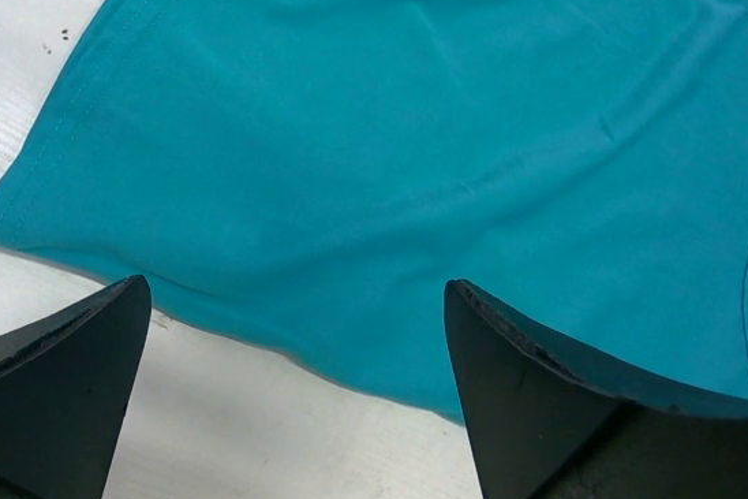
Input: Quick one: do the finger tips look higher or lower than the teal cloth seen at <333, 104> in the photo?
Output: Lower.
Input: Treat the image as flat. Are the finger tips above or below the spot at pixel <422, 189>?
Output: Below.
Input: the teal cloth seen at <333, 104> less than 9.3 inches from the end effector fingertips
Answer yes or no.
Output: Yes.
